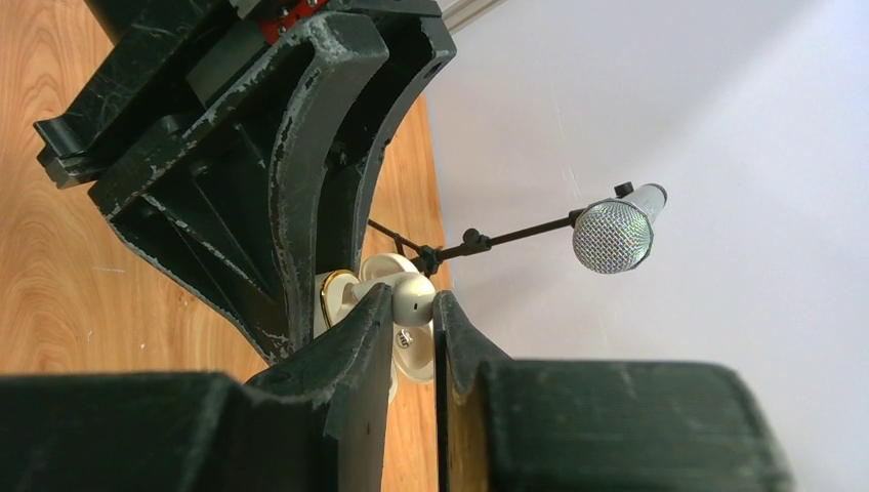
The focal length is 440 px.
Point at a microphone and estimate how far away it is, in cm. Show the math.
Pixel: (614, 236)
Endpoints: (574, 251), (654, 220)
Size in pixels = sqrt((654 - 574)^2 + (251 - 220)^2) = 86 px
True size: about 5.5 cm
Distance from the camera = focal length * true size / size in pixels = 440 * 5.5 / 86 = 28.1 cm
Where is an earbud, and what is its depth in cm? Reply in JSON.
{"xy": [414, 291], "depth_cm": 14.1}
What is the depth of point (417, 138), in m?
0.771
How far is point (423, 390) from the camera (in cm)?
63.9
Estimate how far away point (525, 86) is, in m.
0.694
